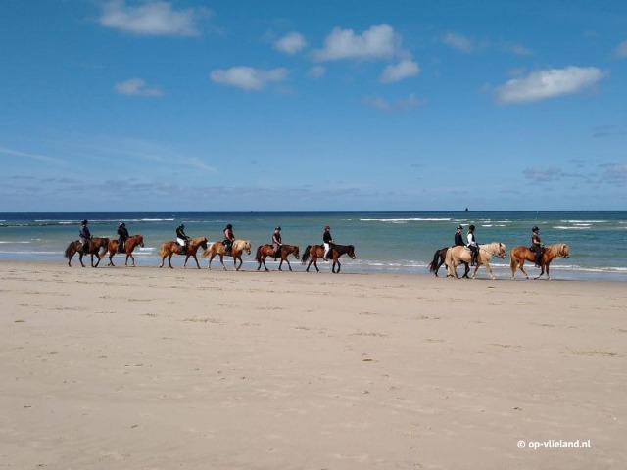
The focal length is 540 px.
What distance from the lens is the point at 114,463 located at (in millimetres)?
4270

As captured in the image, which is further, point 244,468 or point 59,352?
point 59,352

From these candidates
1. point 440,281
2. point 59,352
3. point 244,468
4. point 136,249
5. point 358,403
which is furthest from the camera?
point 136,249

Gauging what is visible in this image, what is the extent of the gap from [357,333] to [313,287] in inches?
294

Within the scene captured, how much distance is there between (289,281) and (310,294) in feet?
12.6

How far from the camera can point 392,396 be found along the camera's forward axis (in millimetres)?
5855

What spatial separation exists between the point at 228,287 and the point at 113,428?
36.3 ft

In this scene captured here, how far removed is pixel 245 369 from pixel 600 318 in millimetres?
8001

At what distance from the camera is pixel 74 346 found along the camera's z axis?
7828mm

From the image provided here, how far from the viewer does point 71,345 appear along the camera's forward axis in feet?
25.9

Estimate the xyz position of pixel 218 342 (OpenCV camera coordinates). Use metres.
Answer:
(-1.45, 1.65, 8.29)

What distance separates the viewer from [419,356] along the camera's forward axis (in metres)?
7.55

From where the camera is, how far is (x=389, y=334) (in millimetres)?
9094

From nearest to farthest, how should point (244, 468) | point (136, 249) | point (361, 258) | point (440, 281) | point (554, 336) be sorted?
1. point (244, 468)
2. point (554, 336)
3. point (440, 281)
4. point (361, 258)
5. point (136, 249)

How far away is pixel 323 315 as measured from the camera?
10953 millimetres

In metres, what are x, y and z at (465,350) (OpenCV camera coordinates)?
(2.26, 1.71, 8.01)

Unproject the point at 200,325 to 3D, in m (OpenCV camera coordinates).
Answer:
(-2.01, 1.61, 9.56)

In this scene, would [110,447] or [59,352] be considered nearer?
[110,447]

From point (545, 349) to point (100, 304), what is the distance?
9030 millimetres

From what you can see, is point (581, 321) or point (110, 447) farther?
point (581, 321)

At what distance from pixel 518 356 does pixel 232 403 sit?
427 cm

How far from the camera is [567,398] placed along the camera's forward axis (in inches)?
231

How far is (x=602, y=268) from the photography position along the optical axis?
23.2m
